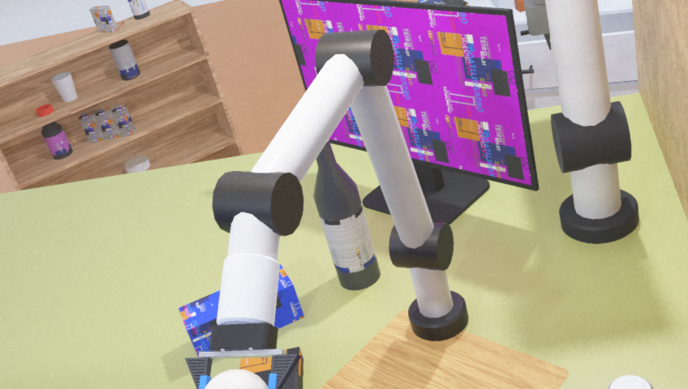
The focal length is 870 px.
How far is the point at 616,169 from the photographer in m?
1.450

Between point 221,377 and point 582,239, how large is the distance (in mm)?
808

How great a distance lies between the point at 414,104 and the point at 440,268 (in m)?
0.420

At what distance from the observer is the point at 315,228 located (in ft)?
5.692

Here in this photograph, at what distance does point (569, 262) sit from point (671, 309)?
0.198 m

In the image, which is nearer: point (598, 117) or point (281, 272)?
point (598, 117)

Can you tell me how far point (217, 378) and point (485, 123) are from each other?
2.604ft

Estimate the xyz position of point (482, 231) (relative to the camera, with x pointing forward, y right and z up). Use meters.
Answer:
(1.591, 0.253, -0.067)

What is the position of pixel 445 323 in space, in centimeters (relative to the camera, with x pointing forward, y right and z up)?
(135.0, 15.7, -20.1)

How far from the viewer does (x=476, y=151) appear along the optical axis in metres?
1.566

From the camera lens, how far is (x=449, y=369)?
131.2 centimetres

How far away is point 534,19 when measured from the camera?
5.475 ft

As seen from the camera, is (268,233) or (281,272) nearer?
(268,233)

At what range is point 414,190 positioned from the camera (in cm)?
123.1

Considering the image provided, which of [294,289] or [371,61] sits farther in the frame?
[294,289]

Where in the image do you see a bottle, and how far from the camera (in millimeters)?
(344, 224), 1459 millimeters

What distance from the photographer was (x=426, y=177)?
171.7 cm

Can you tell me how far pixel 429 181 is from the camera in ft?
5.636

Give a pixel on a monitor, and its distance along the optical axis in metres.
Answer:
(436, 93), 1.555 metres
